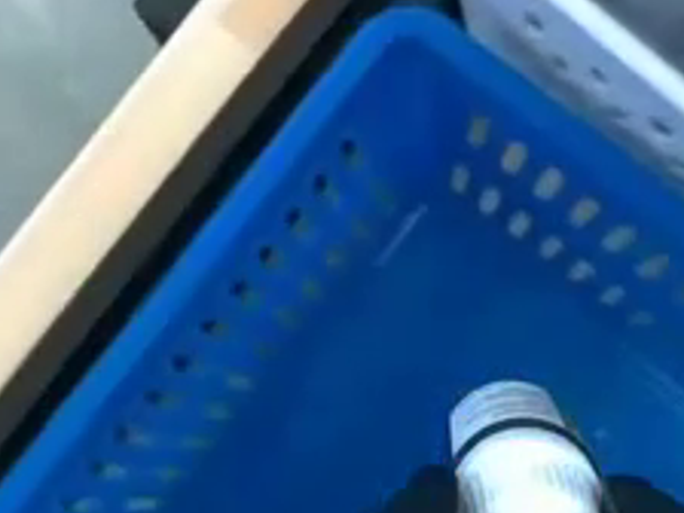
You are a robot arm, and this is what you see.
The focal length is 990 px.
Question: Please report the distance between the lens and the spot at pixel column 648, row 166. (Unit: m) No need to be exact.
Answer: 0.15 m

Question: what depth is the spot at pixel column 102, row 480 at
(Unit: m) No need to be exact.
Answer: 0.16 m

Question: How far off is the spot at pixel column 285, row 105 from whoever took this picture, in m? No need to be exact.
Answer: 0.19 m

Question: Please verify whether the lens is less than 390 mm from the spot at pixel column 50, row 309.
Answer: Yes

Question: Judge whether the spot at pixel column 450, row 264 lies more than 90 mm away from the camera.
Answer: Yes

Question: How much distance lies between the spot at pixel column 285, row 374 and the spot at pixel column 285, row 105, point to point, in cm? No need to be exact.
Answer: 5 cm

